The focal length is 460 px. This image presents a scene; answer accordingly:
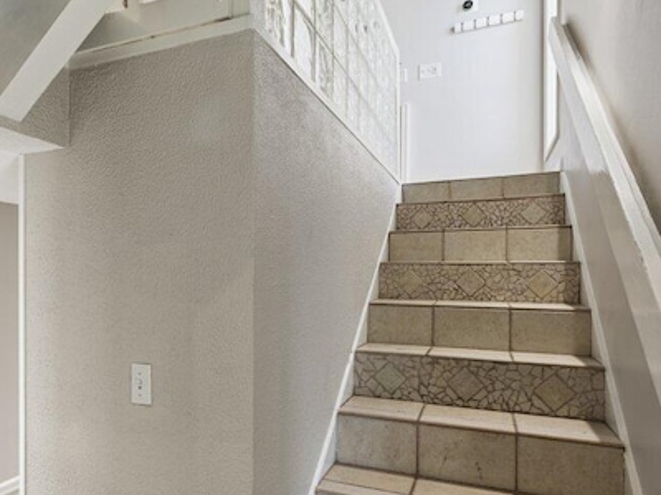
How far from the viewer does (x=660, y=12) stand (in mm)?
1300

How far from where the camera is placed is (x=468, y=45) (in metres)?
3.87

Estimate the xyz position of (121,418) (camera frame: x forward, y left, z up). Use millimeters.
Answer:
(1106, 540, -441)

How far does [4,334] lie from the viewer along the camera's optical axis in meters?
2.29

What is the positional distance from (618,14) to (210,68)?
141cm

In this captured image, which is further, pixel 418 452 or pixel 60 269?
pixel 418 452

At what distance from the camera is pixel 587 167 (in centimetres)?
193

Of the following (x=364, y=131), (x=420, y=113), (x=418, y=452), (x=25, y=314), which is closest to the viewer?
(x=25, y=314)

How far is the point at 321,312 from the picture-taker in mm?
1502

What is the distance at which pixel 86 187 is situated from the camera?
1167 mm

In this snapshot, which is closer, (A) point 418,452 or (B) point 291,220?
(B) point 291,220

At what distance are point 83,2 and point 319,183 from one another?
81cm

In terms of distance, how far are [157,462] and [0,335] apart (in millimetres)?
1805

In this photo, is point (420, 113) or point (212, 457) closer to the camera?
point (212, 457)

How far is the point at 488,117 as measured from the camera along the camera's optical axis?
382 cm

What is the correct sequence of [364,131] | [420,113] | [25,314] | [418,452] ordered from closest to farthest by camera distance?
[25,314], [418,452], [364,131], [420,113]

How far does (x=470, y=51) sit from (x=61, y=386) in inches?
149

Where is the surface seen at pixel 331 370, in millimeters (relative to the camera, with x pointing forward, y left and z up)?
(1621, 6, -439)

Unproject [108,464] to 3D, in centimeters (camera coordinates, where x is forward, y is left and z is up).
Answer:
(112, 58, -57)

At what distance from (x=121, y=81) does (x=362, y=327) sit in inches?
54.3

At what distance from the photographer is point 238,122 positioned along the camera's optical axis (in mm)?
1038

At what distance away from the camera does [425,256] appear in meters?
2.52

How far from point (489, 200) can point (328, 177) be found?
1303 millimetres
